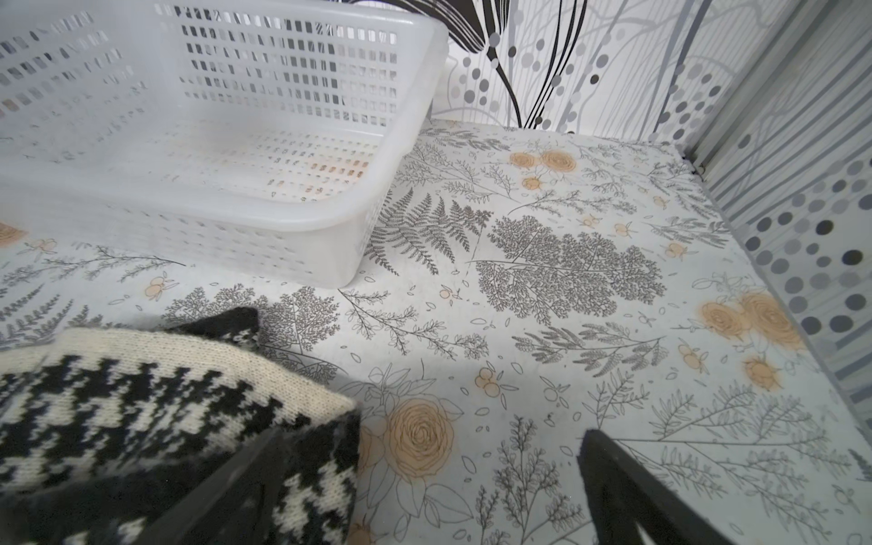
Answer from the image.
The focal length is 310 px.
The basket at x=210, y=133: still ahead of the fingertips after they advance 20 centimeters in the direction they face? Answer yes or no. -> yes
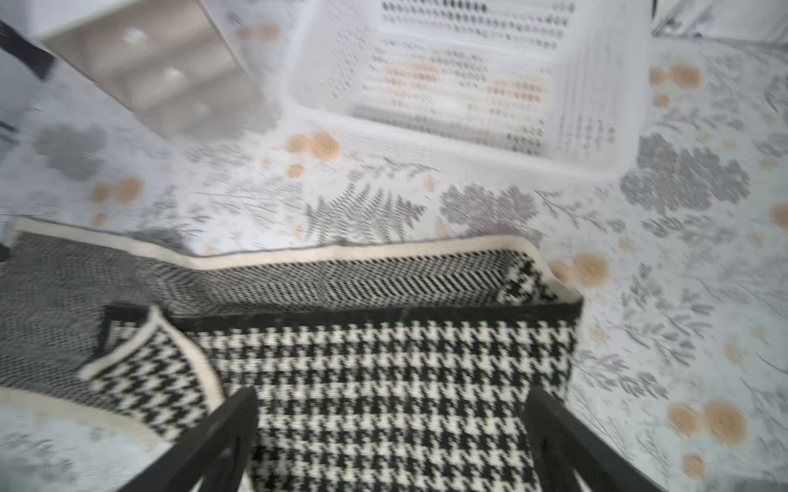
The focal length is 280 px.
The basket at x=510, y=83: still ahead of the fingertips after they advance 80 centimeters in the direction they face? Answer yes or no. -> no
